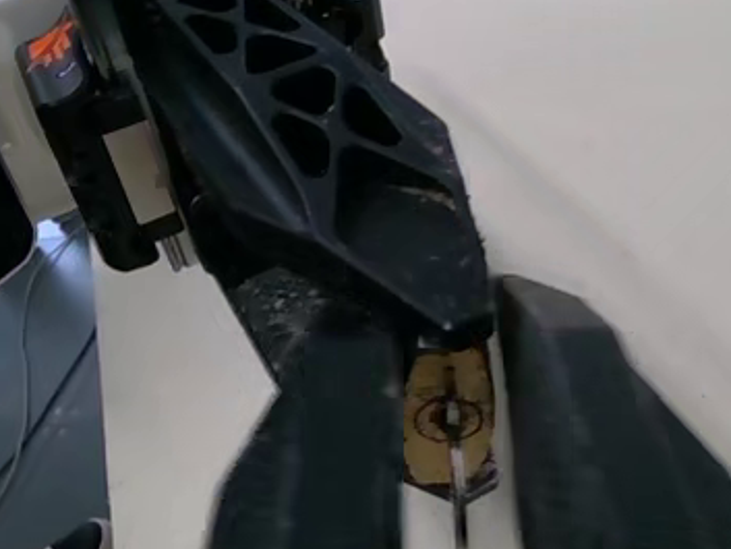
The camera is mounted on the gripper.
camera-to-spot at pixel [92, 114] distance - 12.8 cm
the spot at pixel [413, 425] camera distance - 9.0 cm
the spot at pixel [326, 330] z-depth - 7.9 cm
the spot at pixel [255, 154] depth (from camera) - 9.3 cm
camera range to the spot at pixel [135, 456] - 29.3 cm
